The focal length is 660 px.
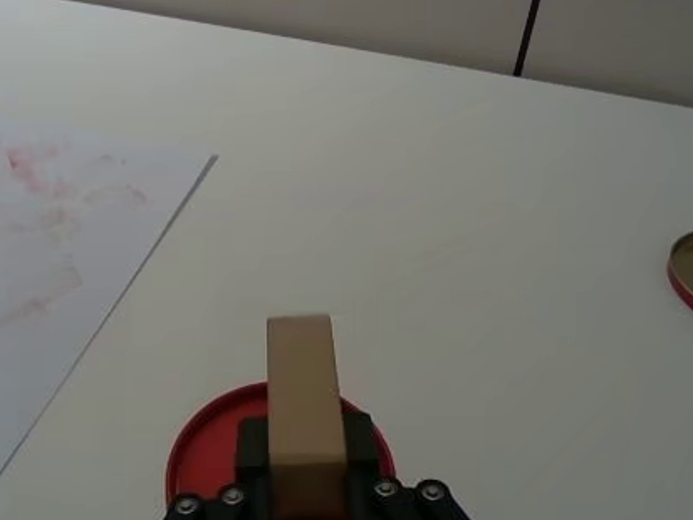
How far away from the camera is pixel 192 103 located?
34.3cm

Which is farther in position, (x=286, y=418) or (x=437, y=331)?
(x=437, y=331)

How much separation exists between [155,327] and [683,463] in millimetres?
177

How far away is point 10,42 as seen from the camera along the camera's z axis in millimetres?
380

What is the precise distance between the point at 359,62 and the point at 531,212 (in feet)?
0.514

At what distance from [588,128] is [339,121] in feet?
0.437

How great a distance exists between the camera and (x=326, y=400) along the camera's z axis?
0.161 meters

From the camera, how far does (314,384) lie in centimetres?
16.4

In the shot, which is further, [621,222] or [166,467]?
[621,222]

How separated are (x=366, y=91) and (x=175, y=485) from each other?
25.6 cm

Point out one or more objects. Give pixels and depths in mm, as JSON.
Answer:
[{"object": "stamp", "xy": [302, 384], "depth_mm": 163}]

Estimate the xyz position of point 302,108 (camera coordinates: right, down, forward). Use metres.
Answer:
(-0.023, -0.080, 0.349)

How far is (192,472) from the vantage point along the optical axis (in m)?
0.182

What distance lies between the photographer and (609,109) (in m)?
0.382

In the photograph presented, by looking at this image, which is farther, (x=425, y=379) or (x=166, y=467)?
(x=425, y=379)

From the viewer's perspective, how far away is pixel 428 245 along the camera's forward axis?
0.904ft

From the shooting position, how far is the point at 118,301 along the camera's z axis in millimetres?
234

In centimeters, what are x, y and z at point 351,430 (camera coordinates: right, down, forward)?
(0.1, 4.1, 15.9)
